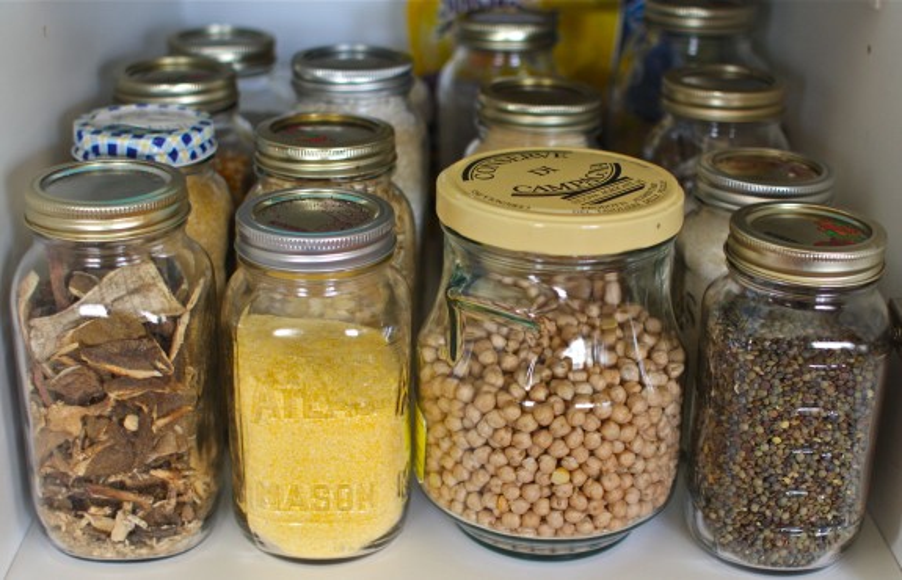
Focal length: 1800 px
The depth of the glass jar @ column 552, row 351 is 79.2cm.
The gold-tone jar lid @ column 559, row 201 is at a depth of 79.1cm.
The direct distance between the gold-tone jar lid @ column 559, row 201 and the jar of yellow cornmeal @ column 317, row 373 works out to 13.1cm.
The distance between the camera and the jar of yellow cornmeal @ column 317, row 373 comes out to 79.5cm.
The depth at the surface at column 653, row 471 is 81.7cm.
